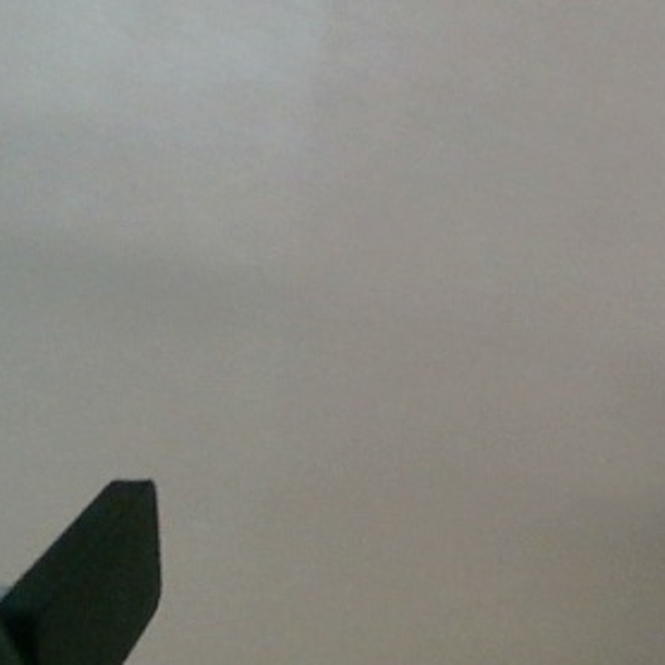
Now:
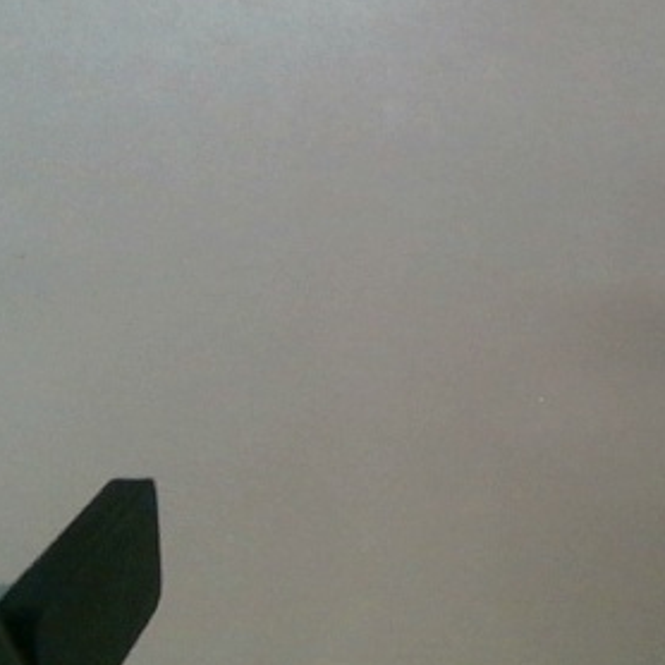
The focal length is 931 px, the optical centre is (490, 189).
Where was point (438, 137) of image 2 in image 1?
[96, 225]
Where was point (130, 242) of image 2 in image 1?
out of view
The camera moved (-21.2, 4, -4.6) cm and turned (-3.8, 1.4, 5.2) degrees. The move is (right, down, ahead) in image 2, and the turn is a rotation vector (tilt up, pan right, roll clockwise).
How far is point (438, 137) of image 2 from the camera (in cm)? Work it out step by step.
In image 1: (96, 225)
Lens distortion: small
With the camera's turn undone = (96, 225) rotated by (3.8, -1.4, -5.2) degrees = (72, 200)
Shift in x = 72 − 438 = -366 px
Pixels from centre = 72 − 490 = -418 px
Depth = (focal length × move right − pixels from centre × move ahead) / shift = (931 × (-21.2) − (-418) × (-4.6)) / (-366) = (-19737.2 − 1922.8) / (-366) = -21660 / (-366) = 59.2 cm
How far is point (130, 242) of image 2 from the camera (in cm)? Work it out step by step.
In image 1: out of view, so can't triangulate
Estimated depth ≈ 60.3 cm
